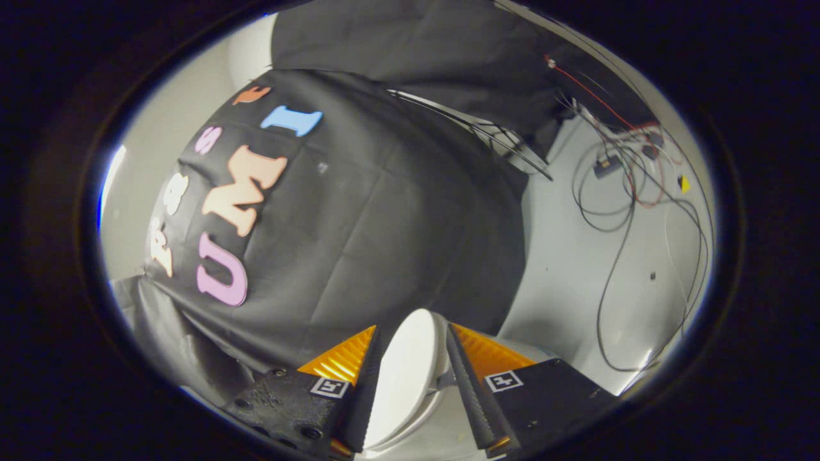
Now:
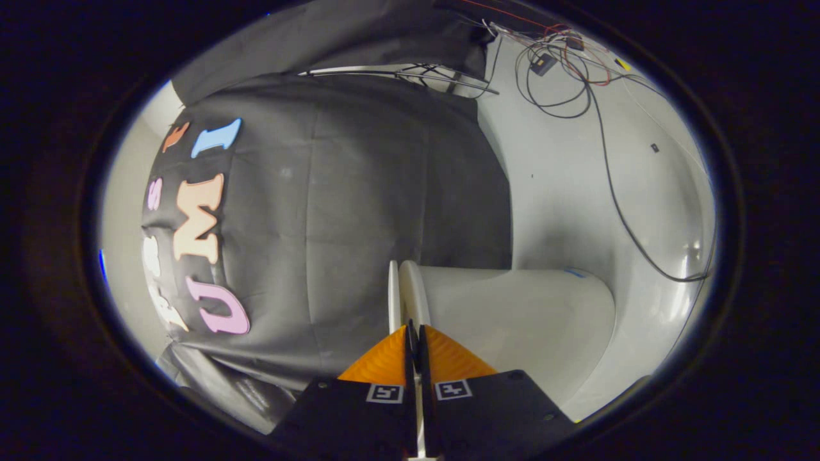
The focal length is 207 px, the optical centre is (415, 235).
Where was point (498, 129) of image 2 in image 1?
[536, 216]
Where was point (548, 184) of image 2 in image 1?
[553, 278]
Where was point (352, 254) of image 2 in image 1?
[376, 282]
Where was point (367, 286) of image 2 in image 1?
[376, 311]
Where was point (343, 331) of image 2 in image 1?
[333, 340]
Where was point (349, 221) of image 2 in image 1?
[387, 255]
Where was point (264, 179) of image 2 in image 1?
[323, 186]
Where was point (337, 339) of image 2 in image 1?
[324, 343]
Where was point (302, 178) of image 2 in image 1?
[360, 202]
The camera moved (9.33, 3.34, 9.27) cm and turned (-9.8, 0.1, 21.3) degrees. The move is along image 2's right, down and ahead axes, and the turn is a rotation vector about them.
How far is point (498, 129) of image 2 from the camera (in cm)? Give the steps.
Match in image 1: (536, 216)
Lens distortion: too large to triangulate
Estimated depth ≈ 49.0 cm
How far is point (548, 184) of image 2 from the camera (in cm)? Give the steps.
Match in image 1: (553, 278)
Lens distortion: too large to triangulate
Estimated depth ≈ 33.4 cm
